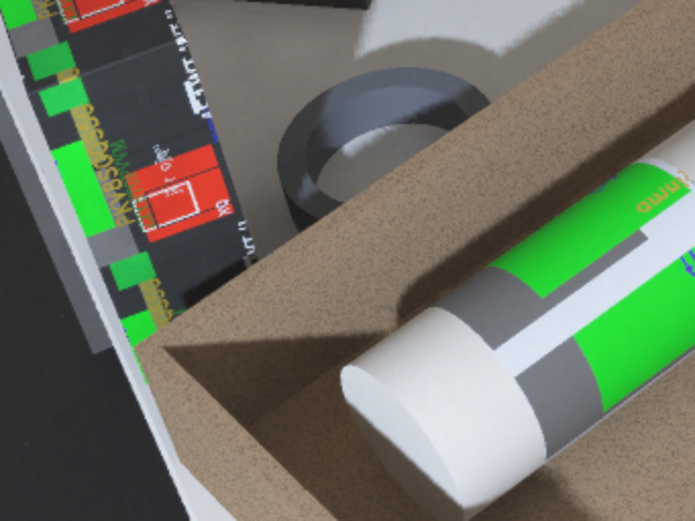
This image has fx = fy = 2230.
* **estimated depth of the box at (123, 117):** 85.8 centimeters
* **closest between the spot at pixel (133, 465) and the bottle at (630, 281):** the bottle at (630, 281)
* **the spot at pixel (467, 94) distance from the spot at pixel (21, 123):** 22.9 centimeters
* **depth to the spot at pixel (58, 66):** 84.5 centimeters
